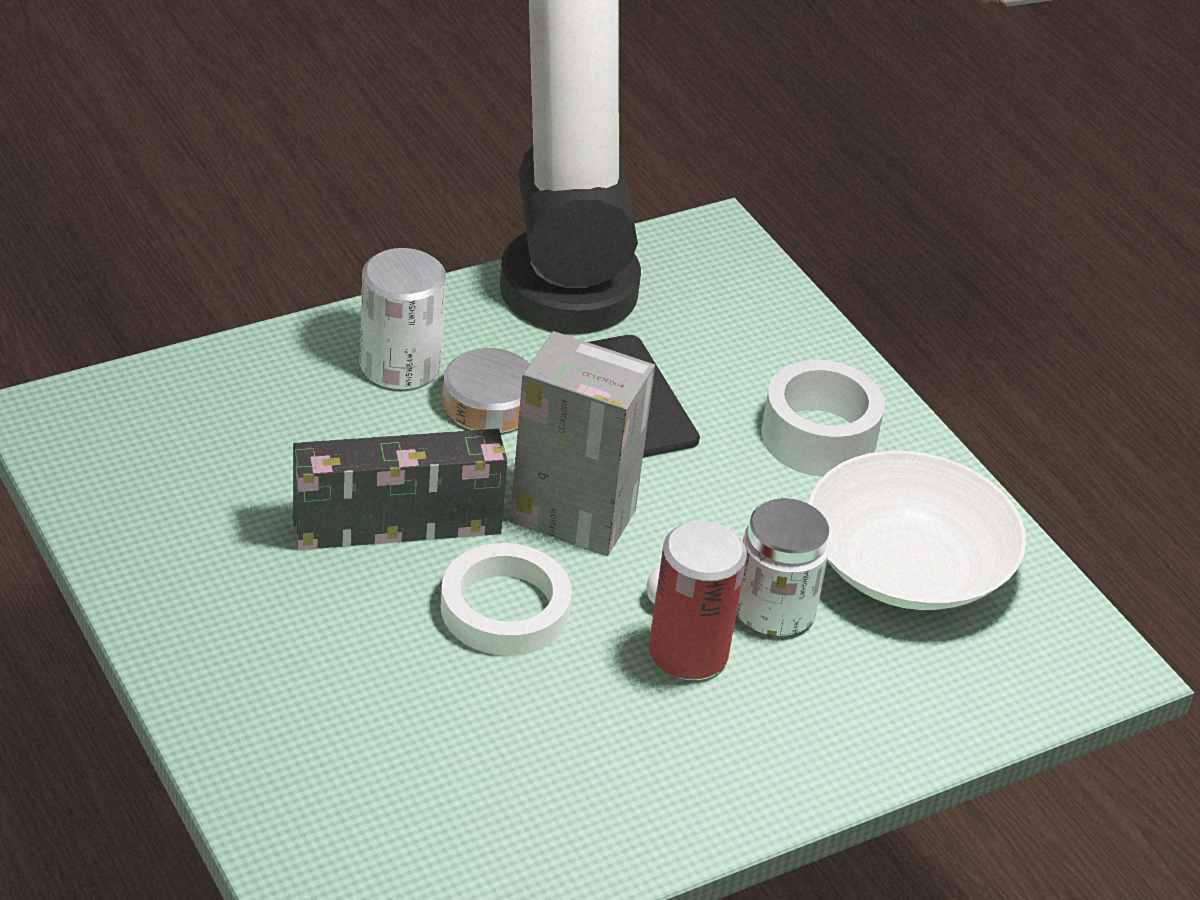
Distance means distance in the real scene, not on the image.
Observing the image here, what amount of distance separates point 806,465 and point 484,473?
31.0 cm

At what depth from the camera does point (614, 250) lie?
2.29 m

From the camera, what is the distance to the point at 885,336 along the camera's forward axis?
347.6cm

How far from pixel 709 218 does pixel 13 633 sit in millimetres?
1004

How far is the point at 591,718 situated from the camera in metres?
1.98

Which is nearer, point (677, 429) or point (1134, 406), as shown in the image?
point (677, 429)

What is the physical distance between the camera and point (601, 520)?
2.10 m

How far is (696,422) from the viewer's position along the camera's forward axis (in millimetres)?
2260

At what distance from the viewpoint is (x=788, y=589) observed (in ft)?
6.64

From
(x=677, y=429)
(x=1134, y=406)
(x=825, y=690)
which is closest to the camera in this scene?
(x=825, y=690)

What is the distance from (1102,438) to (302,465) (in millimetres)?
1597

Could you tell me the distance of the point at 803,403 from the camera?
227.8 cm

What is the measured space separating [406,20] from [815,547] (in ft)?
7.08

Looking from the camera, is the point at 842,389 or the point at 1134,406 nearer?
the point at 842,389

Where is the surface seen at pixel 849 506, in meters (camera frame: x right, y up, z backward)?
(0.216, -0.049, -2.165)

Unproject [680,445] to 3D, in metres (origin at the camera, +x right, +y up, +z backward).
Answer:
(0.071, 0.004, -2.224)

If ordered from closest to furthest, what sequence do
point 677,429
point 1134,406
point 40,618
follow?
point 677,429 < point 40,618 < point 1134,406

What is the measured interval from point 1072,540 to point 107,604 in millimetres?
1540

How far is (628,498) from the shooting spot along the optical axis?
2122 millimetres

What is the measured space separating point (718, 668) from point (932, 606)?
0.19 metres

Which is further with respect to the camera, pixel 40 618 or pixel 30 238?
pixel 30 238

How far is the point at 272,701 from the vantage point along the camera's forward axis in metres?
1.97

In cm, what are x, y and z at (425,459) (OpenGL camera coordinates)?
(-14.4, -0.8, -206.3)
